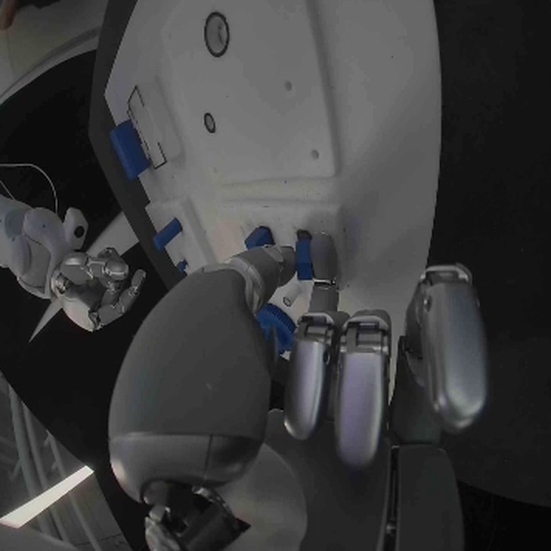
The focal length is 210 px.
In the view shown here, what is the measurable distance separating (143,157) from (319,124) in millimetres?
261

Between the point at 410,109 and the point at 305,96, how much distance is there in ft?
0.161

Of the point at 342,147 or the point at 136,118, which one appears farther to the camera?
the point at 136,118

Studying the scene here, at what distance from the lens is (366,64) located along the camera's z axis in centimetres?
7.1

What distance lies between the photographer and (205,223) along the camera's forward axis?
240mm

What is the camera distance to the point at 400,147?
8.2 centimetres

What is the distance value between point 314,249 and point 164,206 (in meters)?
0.236

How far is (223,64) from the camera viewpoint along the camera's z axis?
103 mm

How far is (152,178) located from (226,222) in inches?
7.13

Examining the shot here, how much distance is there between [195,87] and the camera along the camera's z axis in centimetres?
12.5

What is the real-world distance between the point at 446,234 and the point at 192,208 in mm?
246

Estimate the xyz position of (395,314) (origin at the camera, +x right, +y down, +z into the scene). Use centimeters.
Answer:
(8.5, 2.2, 13.5)

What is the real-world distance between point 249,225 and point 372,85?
0.122 meters

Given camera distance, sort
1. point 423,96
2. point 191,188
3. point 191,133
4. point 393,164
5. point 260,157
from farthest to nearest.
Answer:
1. point 191,188
2. point 191,133
3. point 260,157
4. point 393,164
5. point 423,96

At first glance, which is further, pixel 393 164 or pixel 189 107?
pixel 189 107

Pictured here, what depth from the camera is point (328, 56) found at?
3.08 inches

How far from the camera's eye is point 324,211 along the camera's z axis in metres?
0.121

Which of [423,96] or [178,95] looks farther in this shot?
[178,95]

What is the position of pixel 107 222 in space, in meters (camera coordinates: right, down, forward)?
(-1.060, -0.285, 1.085)

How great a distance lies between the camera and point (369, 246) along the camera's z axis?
0.123 meters

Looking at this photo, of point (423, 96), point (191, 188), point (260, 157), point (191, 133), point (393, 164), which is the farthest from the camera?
point (191, 188)

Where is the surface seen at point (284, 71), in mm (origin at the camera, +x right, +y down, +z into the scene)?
(4, -81, 88)

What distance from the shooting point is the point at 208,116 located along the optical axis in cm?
13.5
